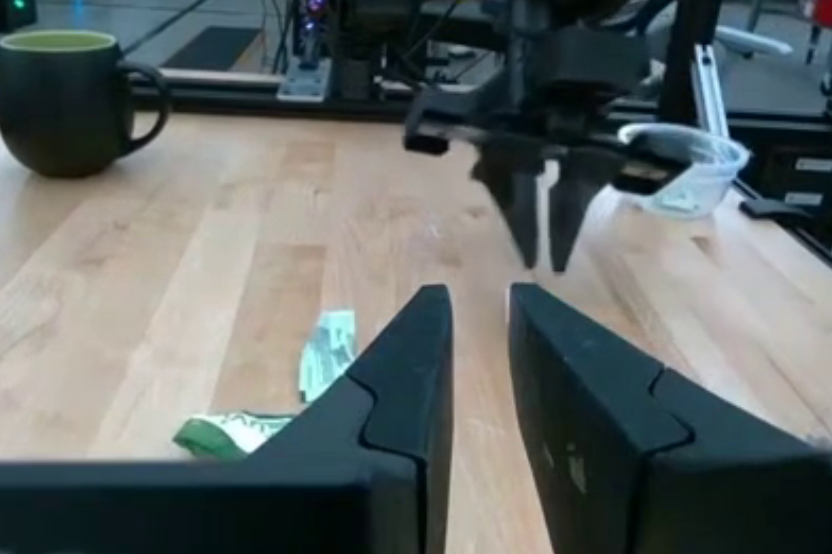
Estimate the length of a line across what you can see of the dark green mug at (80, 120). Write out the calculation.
Actual size: about 12.0 cm
Edge pixels: (80, 32), (80, 177)
Size in the image = 177 - 32 = 145 px
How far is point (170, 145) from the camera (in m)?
0.638
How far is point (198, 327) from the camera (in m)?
0.388
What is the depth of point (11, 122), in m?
0.522
